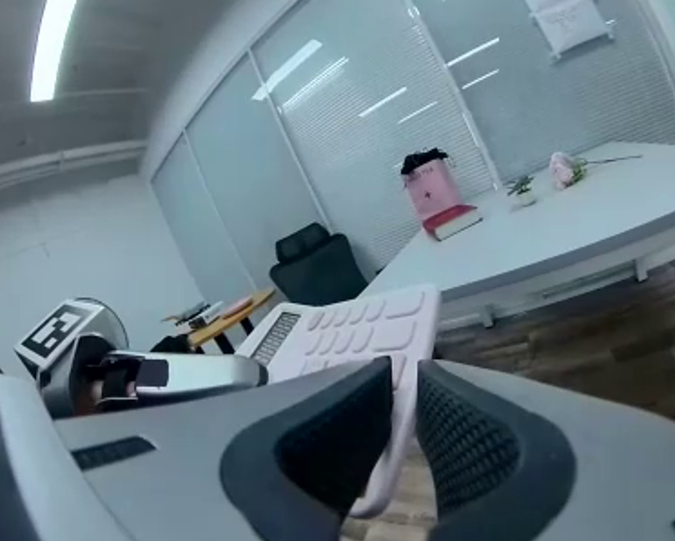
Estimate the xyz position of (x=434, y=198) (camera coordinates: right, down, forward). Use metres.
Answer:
(0.458, -0.338, 1.215)

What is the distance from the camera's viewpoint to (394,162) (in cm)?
148.8

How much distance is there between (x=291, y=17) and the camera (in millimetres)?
1429

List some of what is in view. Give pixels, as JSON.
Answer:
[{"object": "calculator", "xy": [347, 338]}]

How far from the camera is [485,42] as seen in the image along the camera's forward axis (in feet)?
3.137

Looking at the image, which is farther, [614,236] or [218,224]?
[218,224]

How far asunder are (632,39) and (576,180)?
103.9 centimetres

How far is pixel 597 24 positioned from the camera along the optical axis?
1.962ft

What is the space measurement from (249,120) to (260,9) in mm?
850

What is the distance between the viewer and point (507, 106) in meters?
1.047

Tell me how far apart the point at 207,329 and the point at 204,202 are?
1408mm

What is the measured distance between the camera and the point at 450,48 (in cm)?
105.7

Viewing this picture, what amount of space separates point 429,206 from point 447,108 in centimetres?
56.0

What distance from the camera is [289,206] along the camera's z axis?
2.040 metres

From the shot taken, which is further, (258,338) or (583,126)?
(583,126)

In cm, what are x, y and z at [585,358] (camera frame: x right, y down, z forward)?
(104.6, 44.2, 89.5)

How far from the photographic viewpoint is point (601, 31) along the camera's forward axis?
1.989ft
